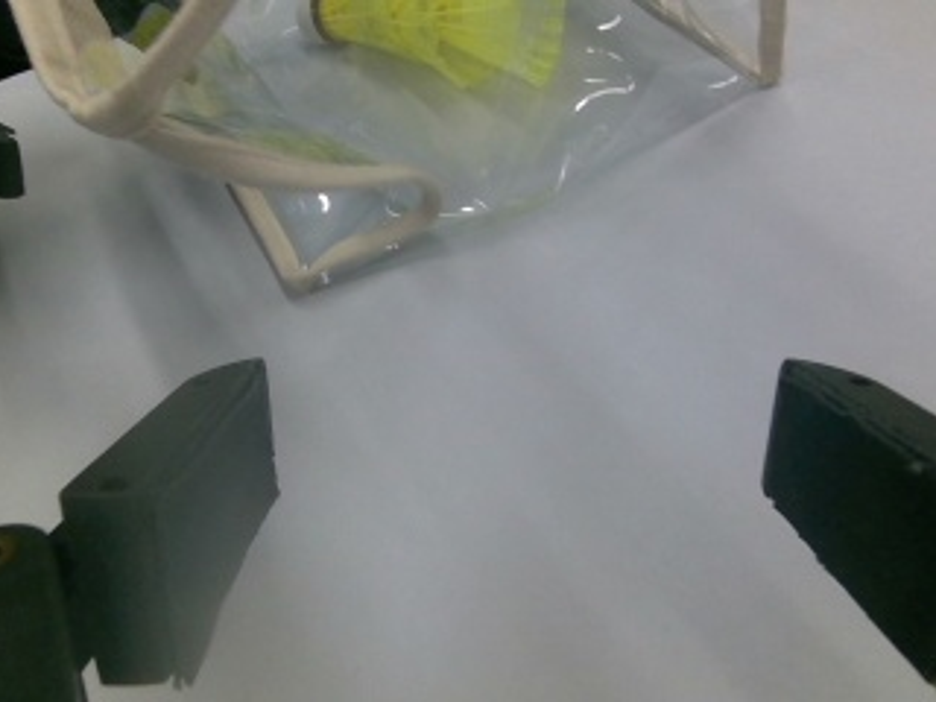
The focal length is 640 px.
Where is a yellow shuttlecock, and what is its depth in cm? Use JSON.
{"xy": [472, 36], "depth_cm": 31.2}
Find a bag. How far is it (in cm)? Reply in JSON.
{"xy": [390, 121], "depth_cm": 31.4}
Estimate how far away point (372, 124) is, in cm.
31.5
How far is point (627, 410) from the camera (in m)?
0.215
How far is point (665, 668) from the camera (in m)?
0.172
